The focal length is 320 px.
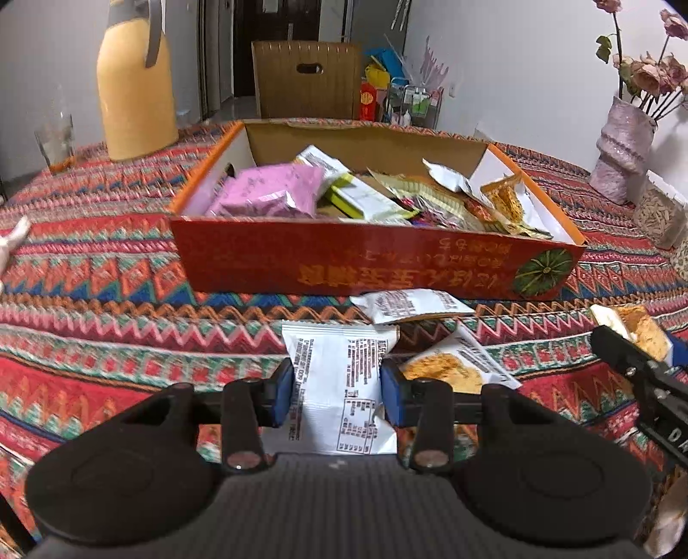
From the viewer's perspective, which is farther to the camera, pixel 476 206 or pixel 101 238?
pixel 101 238

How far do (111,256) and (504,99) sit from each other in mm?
1483

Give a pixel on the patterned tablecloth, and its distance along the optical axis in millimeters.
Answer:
(108, 267), 244 millimeters

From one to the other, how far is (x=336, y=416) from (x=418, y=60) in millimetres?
2666

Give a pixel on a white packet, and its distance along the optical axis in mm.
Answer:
(340, 374), 137 mm

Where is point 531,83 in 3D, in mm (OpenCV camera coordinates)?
(744, -789, 889)

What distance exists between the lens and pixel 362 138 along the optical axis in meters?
0.367

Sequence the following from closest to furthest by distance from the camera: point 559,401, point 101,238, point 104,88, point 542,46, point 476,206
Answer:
point 559,401
point 476,206
point 101,238
point 104,88
point 542,46

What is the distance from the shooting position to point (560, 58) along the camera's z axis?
0.689 m

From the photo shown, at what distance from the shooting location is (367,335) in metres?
0.152

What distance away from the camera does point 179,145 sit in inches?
18.44

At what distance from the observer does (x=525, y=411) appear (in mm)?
80

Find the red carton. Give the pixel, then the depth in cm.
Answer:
(379, 267), 21.9 cm

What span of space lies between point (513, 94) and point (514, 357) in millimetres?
1324

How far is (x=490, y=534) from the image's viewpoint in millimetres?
36

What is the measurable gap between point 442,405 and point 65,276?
33.5 centimetres

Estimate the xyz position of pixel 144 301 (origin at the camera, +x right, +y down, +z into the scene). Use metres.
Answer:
(-0.155, 0.011, 0.222)

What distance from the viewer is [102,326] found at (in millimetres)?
199

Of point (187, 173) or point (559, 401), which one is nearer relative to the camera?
point (559, 401)

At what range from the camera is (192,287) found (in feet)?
0.757
